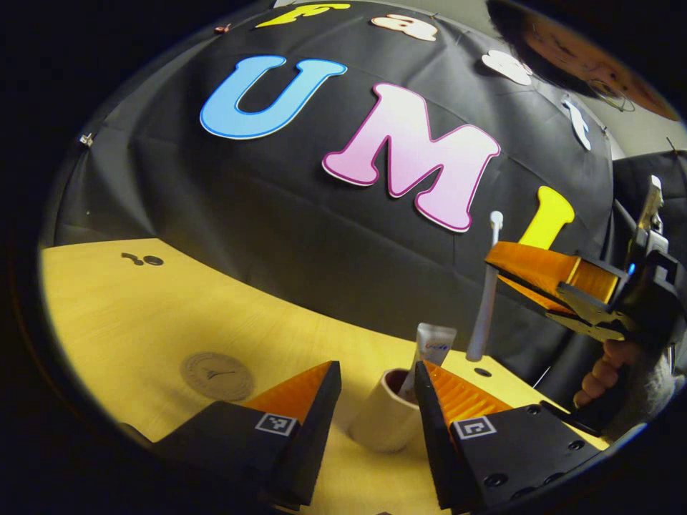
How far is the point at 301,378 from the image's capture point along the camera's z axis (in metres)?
0.12

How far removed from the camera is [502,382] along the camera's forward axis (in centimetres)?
40.8

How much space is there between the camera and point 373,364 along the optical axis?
0.40m

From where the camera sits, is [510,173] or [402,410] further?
[510,173]

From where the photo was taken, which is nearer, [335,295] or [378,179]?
[378,179]

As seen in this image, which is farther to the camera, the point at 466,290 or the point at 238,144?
the point at 466,290

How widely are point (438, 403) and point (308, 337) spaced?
36.3cm

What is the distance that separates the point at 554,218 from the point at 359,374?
2.273ft

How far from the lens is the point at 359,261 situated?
510 mm

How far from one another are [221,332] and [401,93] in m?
0.66

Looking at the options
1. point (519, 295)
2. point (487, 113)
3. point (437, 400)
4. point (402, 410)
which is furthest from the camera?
point (519, 295)

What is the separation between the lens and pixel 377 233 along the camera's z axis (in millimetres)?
487

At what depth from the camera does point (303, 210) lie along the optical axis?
47.9 centimetres

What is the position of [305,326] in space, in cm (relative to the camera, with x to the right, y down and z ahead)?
(-8.4, 16.5, 46.5)

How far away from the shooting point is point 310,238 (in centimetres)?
50.0

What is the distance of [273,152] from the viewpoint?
0.43 meters

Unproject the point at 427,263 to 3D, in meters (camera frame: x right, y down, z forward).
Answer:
(0.193, 0.016, 0.501)

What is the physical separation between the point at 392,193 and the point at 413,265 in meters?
0.19

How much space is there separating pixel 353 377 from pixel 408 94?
68.2cm

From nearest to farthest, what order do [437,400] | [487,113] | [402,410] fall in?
[437,400], [402,410], [487,113]

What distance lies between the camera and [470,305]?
528 millimetres

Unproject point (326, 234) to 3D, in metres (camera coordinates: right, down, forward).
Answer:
(-0.037, -0.057, 0.495)

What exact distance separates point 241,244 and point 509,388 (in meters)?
0.79
